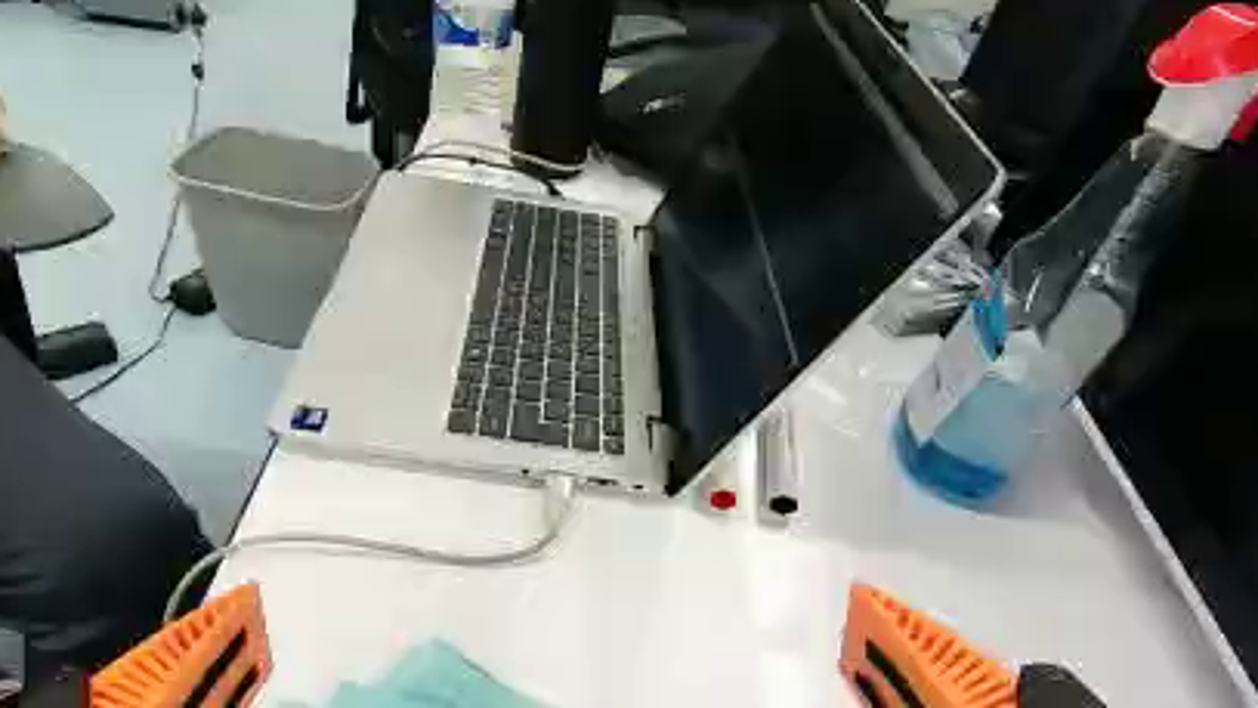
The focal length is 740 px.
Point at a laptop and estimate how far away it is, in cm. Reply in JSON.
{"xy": [502, 332], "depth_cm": 49.3}
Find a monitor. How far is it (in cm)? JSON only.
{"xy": [839, 171], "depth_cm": 38.4}
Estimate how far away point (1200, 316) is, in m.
0.397
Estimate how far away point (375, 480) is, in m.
0.399
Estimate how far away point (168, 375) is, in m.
1.486
